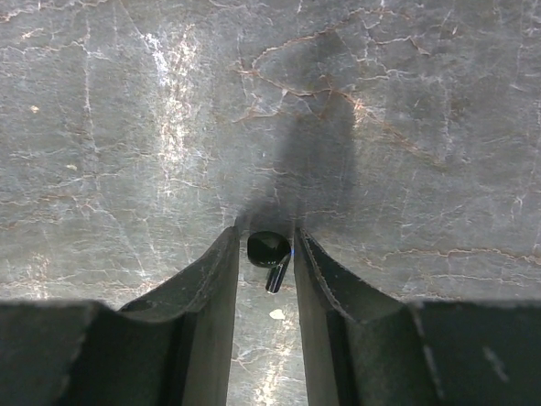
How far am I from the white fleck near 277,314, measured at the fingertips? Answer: ~44 mm.
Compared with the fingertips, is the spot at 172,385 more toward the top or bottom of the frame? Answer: Bottom.
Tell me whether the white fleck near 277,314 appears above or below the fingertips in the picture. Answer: Below.
